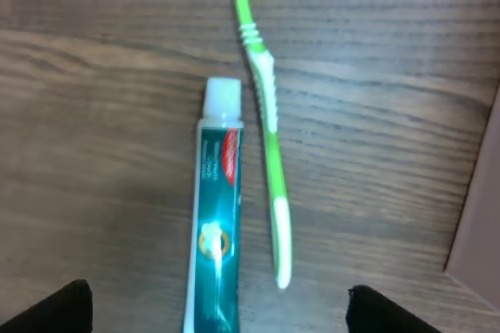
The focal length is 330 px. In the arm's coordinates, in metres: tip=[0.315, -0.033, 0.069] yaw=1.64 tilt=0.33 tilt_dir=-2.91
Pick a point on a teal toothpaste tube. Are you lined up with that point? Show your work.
Teal toothpaste tube: at (214, 215)
Where the gripper would land: (228, 236)
Offset right in the image ~ -0.006 m
Offset up in the image ~ 0.010 m
Image right, in the arm's axes = (cos(yaw), sin(yaw)) = (cos(1.64), sin(1.64)) = (-0.069, 0.998)
Image up, in the arm's axes = (-sin(yaw), cos(yaw)) = (-0.998, -0.069)
Move = offset right * image right + offset up * image up = -0.006 * (-0.069, 0.998) + 0.010 * (-0.998, -0.069) = (-0.010, -0.007) m
Goal = tip + move = (0.315, -0.033) + (-0.010, -0.007) = (0.305, -0.040) m
Distance to move = sqrt((-0.010)**2 + (-0.007)**2) = 0.012 m
Lined up (within 0.02 m)? 0.012 < 0.02, so yes
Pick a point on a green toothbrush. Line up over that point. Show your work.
Green toothbrush: at (267, 131)
Where the gripper would land: (228, 236)
Offset right in the image ~ 0.018 m
Offset up in the image ~ 0.049 m
Image right, in the arm's axes = (cos(yaw), sin(yaw)) = (cos(1.64), sin(1.64)) = (-0.069, 0.998)
Image up, in the arm's axes = (-sin(yaw), cos(yaw)) = (-0.998, -0.069)
Move = offset right * image right + offset up * image up = 0.018 * (-0.069, 0.998) + 0.049 * (-0.998, -0.069) = (-0.050, 0.015) m
Goal = tip + move = (0.315, -0.033) + (-0.050, 0.015) = (0.265, -0.018) m
Distance to move = sqrt((-0.050)**2 + 0.015**2) = 0.052 m
Lined up before moving (within 0.02 m)? 0.052 >= 0.02, so no
